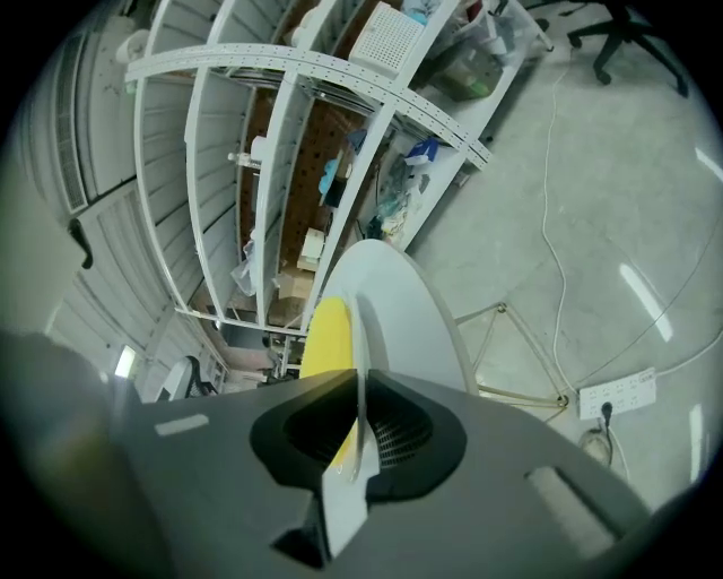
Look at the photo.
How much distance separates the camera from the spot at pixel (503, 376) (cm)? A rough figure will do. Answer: 49 cm
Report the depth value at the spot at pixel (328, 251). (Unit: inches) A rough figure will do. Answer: 41 in
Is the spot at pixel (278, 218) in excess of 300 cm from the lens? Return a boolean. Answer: false
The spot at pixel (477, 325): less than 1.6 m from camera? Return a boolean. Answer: true
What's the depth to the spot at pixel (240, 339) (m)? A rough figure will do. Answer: 2.21 m
